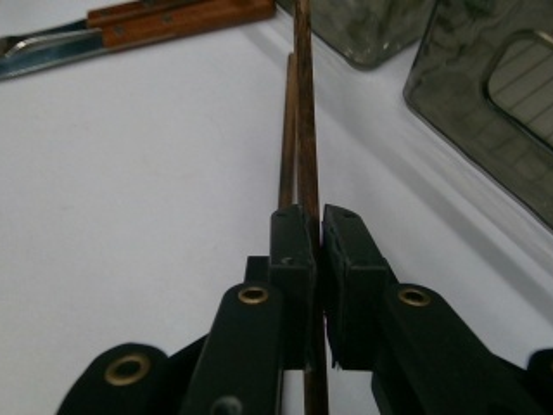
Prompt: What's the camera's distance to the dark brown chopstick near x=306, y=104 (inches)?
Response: Approx. 4.4in.

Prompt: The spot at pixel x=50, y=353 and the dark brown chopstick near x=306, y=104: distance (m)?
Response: Approx. 0.129m.

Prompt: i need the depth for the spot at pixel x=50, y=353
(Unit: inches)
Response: Approx. 5.5in.

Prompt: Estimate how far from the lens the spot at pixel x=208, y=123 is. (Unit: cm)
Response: Approx. 18.4cm.

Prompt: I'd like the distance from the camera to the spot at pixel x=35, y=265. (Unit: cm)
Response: Approx. 15.5cm.

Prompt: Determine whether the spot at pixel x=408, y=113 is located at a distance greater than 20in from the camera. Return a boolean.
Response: False

